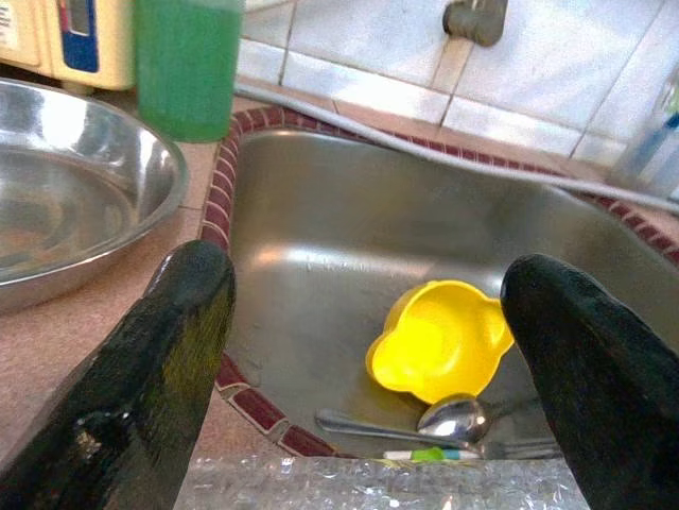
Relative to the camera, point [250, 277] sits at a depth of 0.398 m.
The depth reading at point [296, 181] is 0.402 m.
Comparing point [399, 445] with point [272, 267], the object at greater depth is point [272, 267].
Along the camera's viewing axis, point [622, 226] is 0.429 m out.
